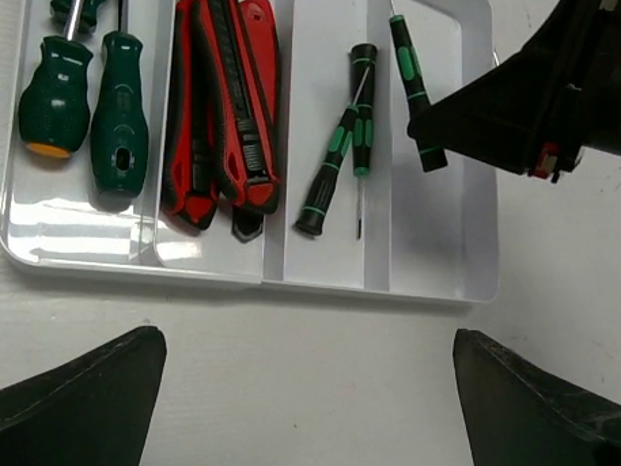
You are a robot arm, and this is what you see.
Q1. What is the distance that the fingertips are from the tray at (x=427, y=245)?
a) 30cm
b) 92cm
c) 162cm
d) 52cm
A1. a

